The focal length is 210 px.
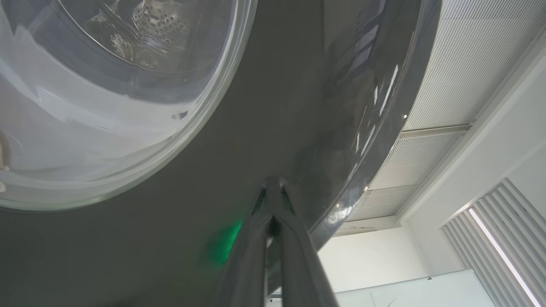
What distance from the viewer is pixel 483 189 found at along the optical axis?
1.93 metres

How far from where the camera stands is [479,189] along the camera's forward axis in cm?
196.4

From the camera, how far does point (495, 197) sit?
1884 mm

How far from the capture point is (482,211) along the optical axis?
200.6cm

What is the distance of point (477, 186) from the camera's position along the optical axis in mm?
1979
